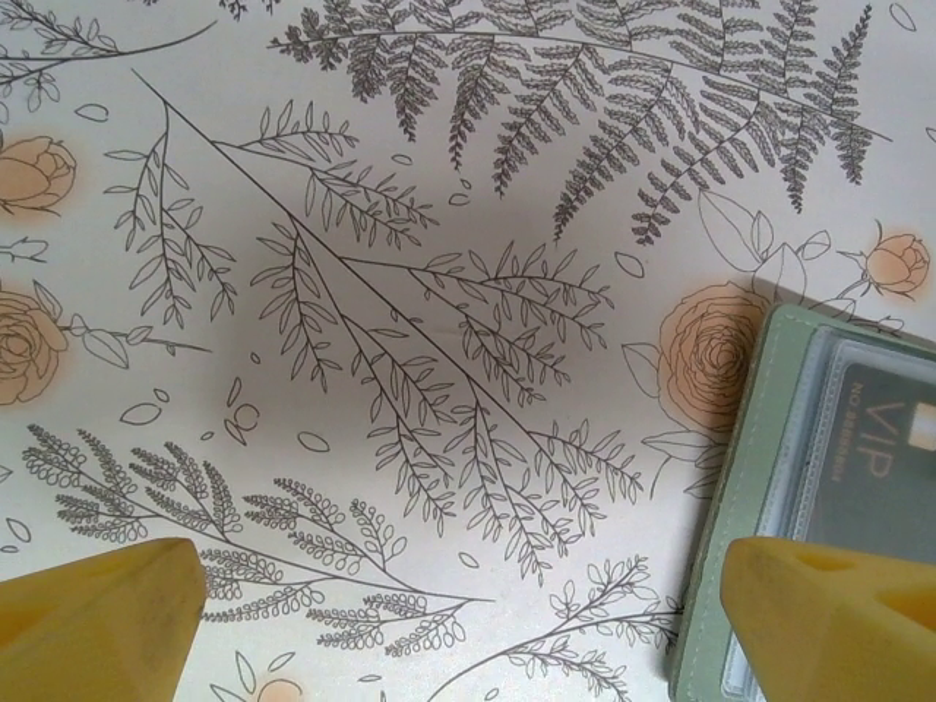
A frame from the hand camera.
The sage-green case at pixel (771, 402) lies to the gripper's right.
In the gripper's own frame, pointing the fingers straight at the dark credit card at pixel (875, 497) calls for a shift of 3.9 inches right and 0.9 inches down.
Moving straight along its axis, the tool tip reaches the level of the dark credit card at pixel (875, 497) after 1.7 inches.
